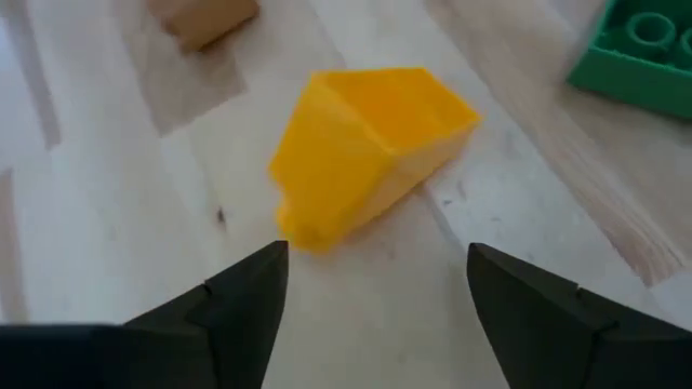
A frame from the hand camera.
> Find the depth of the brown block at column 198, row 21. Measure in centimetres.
15.5 centimetres
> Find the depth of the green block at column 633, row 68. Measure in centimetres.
11.6 centimetres
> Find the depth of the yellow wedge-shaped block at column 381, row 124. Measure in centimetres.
9.8 centimetres
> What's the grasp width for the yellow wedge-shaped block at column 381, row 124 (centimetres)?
4.8 centimetres
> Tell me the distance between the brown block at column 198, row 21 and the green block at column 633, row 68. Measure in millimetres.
170 millimetres
